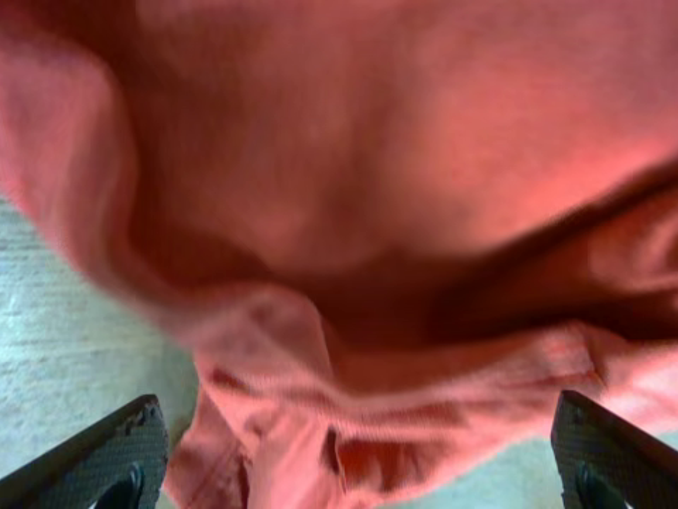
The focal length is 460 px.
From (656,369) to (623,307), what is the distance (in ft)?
0.052

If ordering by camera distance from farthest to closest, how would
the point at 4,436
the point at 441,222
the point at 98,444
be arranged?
the point at 4,436
the point at 441,222
the point at 98,444

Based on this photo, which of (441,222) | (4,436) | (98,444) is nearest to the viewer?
(98,444)

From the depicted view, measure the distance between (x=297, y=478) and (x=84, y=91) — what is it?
10.1 cm

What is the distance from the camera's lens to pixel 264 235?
0.297 ft

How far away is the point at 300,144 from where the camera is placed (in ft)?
0.275

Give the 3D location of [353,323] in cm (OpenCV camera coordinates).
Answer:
(0.3, 1.6, 10.4)

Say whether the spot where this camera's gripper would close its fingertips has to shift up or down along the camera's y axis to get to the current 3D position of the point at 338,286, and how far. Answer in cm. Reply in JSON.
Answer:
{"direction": "up", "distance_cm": 2.7}

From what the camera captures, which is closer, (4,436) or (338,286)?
(338,286)

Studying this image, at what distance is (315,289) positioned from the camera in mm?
99

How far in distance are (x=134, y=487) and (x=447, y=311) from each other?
0.237 ft

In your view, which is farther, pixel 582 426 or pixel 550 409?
pixel 550 409

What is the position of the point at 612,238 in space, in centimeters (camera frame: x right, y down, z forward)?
(5.9, -0.3, 9.5)

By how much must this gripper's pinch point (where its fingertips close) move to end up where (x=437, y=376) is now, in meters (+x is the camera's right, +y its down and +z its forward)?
(0.017, -0.008, 0.002)

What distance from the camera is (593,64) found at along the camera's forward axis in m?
0.081

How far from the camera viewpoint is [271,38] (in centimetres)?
7.6

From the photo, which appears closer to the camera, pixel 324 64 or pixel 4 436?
pixel 324 64

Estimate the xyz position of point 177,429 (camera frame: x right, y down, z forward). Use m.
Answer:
(-0.051, 0.055, 0.147)

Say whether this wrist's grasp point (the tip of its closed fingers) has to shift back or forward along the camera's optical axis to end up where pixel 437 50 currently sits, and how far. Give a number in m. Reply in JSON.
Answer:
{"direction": "back", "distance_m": 0.018}

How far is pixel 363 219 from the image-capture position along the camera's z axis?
0.304 ft

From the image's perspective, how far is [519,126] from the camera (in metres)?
0.084

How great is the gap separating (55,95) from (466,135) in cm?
6.7

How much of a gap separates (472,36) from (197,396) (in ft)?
0.395

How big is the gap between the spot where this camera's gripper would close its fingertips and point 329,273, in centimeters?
3.1

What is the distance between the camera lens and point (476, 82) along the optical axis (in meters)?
0.080

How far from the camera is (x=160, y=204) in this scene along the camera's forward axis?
83mm
